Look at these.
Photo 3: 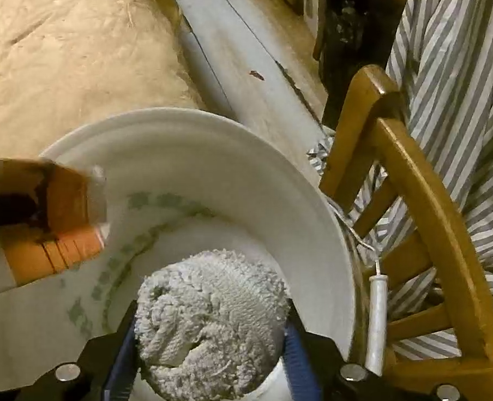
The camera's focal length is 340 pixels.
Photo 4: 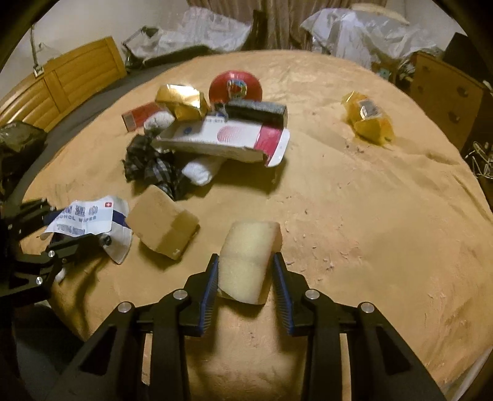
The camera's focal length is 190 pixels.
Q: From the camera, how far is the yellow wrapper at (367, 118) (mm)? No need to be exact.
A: Approximately 174 millimetres.
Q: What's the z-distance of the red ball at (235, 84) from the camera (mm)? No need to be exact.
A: Approximately 206 millimetres.
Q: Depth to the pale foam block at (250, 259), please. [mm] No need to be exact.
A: Approximately 90 millimetres.
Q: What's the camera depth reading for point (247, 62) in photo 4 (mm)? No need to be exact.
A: Approximately 603 millimetres.
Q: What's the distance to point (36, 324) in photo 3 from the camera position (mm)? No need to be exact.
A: Approximately 231 millimetres.
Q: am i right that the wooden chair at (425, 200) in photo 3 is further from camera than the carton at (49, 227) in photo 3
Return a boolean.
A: True
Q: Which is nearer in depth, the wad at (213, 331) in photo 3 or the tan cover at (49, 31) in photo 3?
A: The wad.
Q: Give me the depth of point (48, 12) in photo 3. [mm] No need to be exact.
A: Approximately 395 millimetres.
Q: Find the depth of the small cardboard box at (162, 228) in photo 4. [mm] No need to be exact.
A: Approximately 123 millimetres.
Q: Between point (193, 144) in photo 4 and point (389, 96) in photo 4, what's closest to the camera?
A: Point (193, 144) in photo 4.
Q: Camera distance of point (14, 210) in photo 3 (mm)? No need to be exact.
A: Approximately 142 millimetres.
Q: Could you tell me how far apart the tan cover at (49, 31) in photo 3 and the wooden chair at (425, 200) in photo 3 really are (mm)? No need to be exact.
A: Approximately 485 millimetres.
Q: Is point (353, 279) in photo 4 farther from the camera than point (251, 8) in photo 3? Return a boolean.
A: False
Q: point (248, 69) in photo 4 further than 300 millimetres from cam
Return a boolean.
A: True
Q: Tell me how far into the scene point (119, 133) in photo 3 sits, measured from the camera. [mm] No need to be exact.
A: Approximately 238 millimetres.
